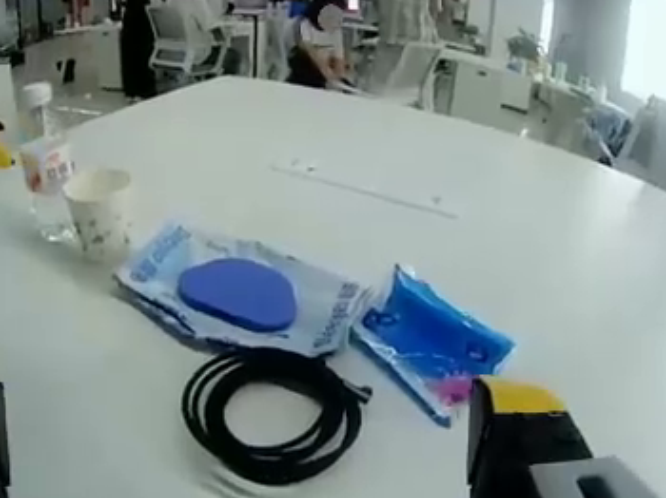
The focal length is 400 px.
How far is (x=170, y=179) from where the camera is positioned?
1.738ft

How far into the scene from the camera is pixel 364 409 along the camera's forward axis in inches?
11.07

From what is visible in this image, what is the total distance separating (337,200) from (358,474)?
37.4 cm

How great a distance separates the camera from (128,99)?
3.347 meters

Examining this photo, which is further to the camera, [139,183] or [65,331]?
[139,183]

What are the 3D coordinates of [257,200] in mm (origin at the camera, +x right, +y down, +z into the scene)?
(-97, -63, 515)

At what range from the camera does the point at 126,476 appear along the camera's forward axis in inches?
7.84

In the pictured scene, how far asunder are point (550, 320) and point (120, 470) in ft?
1.372

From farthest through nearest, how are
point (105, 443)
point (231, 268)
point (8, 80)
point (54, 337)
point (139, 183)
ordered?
point (8, 80) > point (139, 183) > point (231, 268) > point (54, 337) > point (105, 443)

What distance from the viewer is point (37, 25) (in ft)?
12.305

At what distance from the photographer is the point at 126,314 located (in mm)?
313

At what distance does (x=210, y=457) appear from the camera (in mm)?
228

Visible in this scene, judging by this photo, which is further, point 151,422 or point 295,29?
point 295,29

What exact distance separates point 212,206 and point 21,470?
0.380m

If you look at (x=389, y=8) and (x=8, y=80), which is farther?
(x=389, y=8)

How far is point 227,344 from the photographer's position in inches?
11.84

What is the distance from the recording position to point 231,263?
1.237 ft

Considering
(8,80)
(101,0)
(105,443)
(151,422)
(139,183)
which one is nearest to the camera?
(105,443)

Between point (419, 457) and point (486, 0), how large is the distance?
5.958 metres

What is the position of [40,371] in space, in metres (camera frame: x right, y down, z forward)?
(-0.217, 0.103, 0.240)

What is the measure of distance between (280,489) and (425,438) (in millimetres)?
109

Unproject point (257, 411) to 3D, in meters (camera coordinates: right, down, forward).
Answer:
(-0.048, 0.116, 0.265)

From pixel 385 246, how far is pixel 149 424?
1.046 ft
